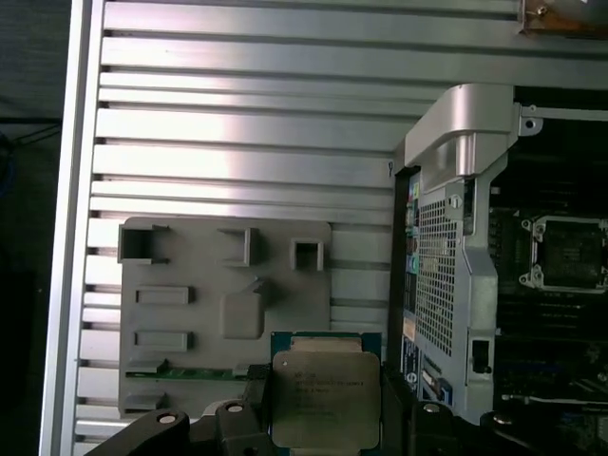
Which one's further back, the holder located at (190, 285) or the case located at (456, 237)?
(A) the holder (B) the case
A
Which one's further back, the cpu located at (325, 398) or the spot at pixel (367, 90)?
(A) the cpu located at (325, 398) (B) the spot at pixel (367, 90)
B
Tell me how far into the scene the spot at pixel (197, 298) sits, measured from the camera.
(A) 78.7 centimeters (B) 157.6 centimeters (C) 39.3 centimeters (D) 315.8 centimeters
C
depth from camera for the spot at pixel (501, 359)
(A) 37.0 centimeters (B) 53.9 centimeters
A
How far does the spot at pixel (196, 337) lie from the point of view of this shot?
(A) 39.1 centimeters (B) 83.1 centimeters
A
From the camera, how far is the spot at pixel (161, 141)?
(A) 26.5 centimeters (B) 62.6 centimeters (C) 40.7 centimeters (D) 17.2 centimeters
C
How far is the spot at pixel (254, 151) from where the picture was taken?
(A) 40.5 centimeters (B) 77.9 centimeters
A
